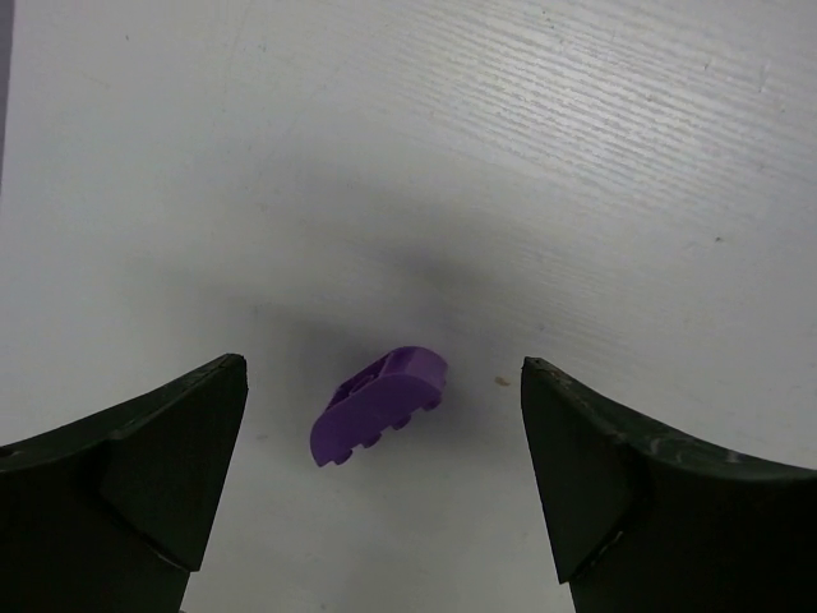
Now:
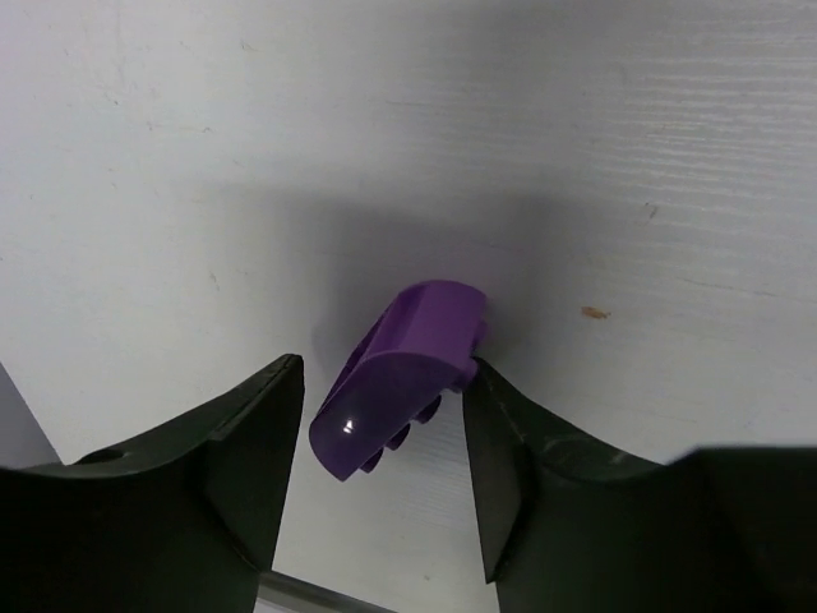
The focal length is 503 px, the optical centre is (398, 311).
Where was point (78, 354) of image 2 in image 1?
[88, 350]
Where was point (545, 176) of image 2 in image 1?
[493, 295]
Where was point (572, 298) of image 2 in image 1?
[492, 368]
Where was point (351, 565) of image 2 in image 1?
[257, 591]
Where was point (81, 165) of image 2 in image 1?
[192, 213]
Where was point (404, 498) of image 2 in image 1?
[334, 516]
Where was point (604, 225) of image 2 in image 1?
[517, 328]
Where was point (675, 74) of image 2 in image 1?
[561, 261]
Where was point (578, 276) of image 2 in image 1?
[498, 355]
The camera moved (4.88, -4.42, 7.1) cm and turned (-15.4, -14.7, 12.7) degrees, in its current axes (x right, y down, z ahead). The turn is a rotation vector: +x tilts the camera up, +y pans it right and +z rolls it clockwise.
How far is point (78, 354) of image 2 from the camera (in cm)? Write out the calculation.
Match in image 1: (88, 350)
Lens distortion: small
Without the rotation = (88, 350) rotated by (15.4, 14.7, -12.7) degrees = (244, 264)
Shift in x = 244 − 78 = 166 px
Pixels from centre = 244 − 398 = -154 px
Depth = (focal length × move right − pixels from centre × move ahead) / shift = (503 × 4.88 − (-154) × 7.1) / 166 = (2454.64 − (-1093.4)) / 166 = 3548.04 / 166 = 21.4 cm
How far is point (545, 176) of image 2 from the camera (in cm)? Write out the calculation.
Match in image 1: (493, 295)
Lens distortion: small
Without the rotation = (493, 295) rotated by (15.4, 14.7, -12.7) degrees = (623, 108)
Shift in x = 623 − 545 = 78 px
Pixels from centre = 623 − 398 = 225 px
Depth = (focal length × move right − pixels from centre × move ahead) / shift = (503 × 4.88 − 225 × 7.1) / 78 = (2454.64 − 1597.5) / 78 = 857.14 / 78 = 11.0 cm
